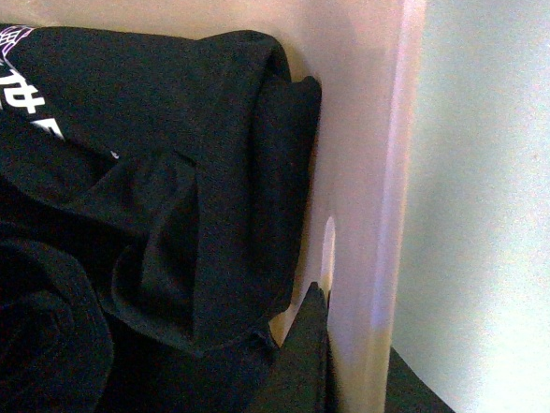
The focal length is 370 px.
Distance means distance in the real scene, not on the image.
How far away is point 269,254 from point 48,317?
0.144m

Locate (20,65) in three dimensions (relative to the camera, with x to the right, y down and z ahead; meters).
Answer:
(-0.136, -0.075, 0.200)

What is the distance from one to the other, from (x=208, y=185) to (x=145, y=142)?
0.077 m

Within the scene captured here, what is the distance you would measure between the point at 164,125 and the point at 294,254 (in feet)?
0.307

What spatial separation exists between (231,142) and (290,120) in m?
0.024

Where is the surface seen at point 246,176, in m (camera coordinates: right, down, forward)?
(-0.011, -0.011, 0.143)

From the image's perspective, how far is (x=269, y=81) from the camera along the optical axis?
0.491ft

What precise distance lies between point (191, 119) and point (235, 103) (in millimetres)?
39

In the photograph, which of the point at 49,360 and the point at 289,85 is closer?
the point at 289,85

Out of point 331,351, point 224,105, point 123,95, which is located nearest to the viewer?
point 331,351

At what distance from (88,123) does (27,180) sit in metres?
0.051

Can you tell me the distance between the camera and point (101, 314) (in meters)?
0.198

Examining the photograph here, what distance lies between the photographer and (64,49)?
0.192 m

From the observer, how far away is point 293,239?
0.149m

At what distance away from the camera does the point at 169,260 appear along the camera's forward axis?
0.172 metres

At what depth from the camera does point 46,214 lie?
0.723ft

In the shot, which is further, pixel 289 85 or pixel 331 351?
pixel 289 85

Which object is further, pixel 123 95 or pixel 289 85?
pixel 123 95

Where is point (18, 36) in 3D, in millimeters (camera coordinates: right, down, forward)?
(-138, -92, 203)

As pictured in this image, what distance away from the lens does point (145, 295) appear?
0.173m

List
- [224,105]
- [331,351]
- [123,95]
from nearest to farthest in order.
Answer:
[331,351] → [224,105] → [123,95]

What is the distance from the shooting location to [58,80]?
7.65 inches

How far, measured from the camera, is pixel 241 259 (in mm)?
141
